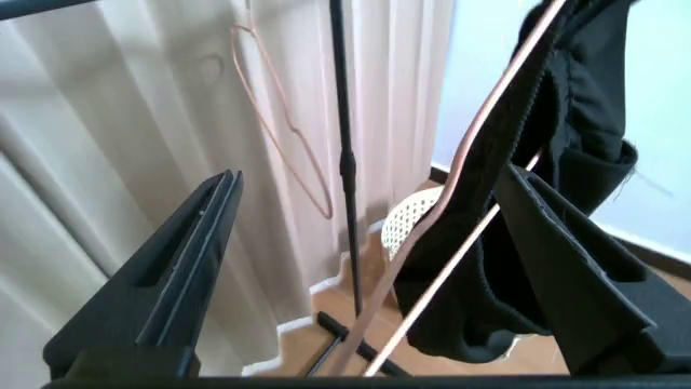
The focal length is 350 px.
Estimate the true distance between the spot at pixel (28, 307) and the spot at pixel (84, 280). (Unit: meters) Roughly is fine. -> 0.08
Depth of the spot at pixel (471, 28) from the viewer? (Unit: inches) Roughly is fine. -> 50
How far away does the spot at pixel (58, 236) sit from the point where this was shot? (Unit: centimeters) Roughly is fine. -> 55
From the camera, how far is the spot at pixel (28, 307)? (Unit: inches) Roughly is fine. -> 22
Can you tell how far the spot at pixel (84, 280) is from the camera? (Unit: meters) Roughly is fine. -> 0.61
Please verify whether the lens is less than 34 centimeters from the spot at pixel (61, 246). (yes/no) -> no
